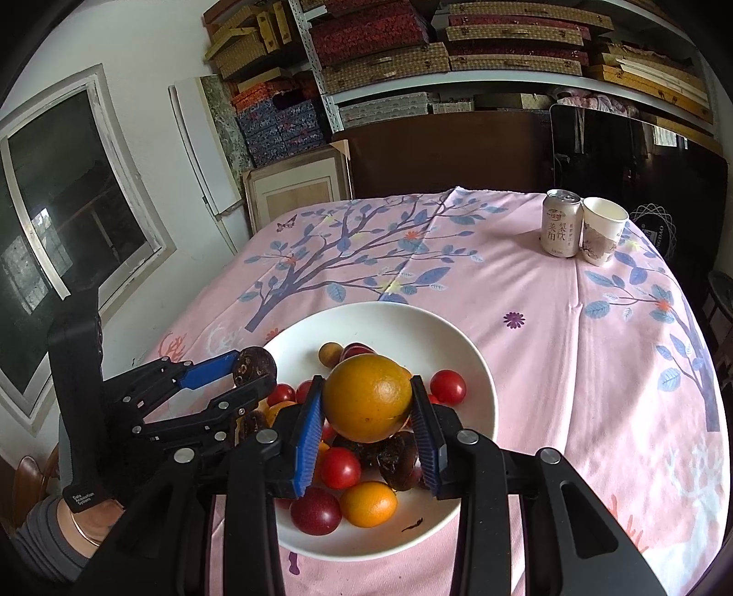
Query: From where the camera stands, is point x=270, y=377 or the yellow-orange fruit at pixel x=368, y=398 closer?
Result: The yellow-orange fruit at pixel x=368, y=398
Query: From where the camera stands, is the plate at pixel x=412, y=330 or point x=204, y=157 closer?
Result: The plate at pixel x=412, y=330
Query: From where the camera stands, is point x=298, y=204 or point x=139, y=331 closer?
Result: Point x=139, y=331
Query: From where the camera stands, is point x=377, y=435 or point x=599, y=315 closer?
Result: Point x=377, y=435
